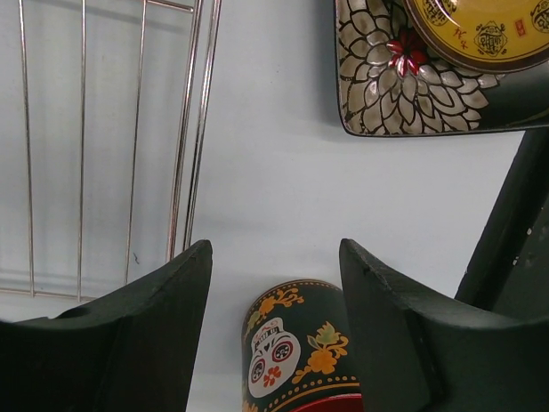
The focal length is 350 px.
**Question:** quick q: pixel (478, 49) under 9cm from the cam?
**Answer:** No

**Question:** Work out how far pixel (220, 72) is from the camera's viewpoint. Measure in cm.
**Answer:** 22.2cm

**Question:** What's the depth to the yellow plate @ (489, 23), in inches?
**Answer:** 8.3in

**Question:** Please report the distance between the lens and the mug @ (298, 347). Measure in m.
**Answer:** 0.212m

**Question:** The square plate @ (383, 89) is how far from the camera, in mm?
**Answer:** 218mm

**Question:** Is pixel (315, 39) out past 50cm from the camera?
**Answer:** No

